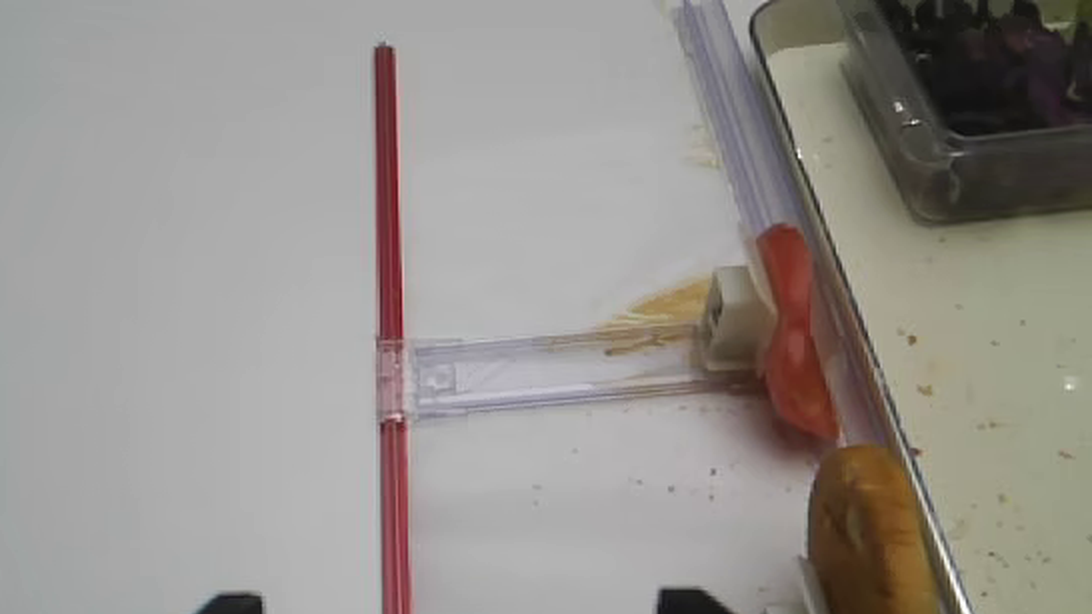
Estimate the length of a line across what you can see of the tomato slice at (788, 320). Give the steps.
True size ≈ 7.4 cm
Endpoints: (773, 227), (806, 430)
Apparent size = √((806 − 773)² + (430 − 227)²) = 206 px
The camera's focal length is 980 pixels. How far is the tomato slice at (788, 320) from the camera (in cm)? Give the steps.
Depth = focal length × true size / apparent size = 980 × 7.4 / 206 = 35.2 cm
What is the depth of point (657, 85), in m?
0.46
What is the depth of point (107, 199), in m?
0.44
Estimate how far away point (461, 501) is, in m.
0.35
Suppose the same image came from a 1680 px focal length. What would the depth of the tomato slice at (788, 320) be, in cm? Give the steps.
Depth = focal length × true size / apparent size = 1680 × 7.4 / 206 = 60.3 cm
